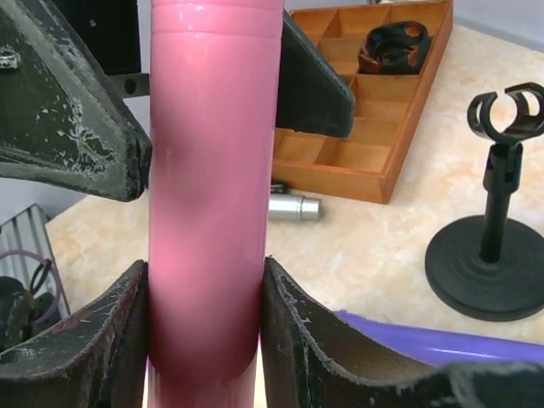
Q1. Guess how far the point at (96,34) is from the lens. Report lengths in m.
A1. Roughly 0.159 metres.

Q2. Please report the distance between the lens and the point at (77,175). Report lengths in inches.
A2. Somewhere near 3.0 inches.

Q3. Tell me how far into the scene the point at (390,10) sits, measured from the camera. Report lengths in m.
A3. Depth: 0.708 metres.

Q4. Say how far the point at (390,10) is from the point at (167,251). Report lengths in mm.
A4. ~703 millimetres

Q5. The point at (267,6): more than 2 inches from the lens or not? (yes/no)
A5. yes

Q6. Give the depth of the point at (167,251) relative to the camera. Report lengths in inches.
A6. It's roughly 4.3 inches from the lens.

